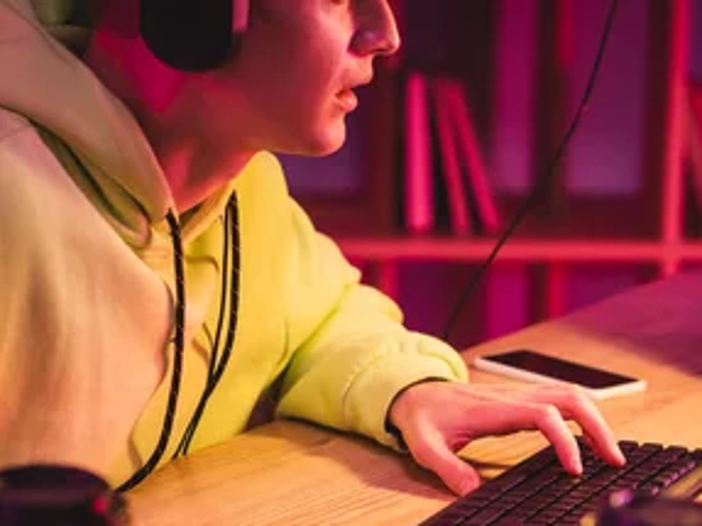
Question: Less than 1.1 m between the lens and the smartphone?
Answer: No

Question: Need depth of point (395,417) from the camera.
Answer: About 2.26 m

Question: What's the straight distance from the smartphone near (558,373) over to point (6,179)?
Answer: About 0.65 m

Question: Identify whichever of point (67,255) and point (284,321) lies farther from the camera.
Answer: Point (284,321)

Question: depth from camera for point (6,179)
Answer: About 1.98 m

